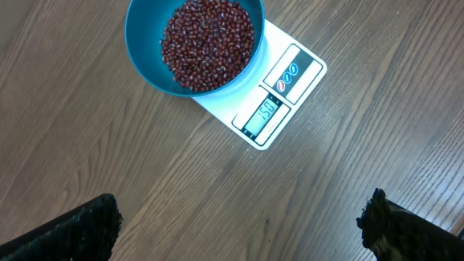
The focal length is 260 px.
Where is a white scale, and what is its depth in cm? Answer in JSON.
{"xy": [255, 105], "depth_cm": 36.5}
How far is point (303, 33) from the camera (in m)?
0.38
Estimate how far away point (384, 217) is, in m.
0.09
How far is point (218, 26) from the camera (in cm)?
34.8
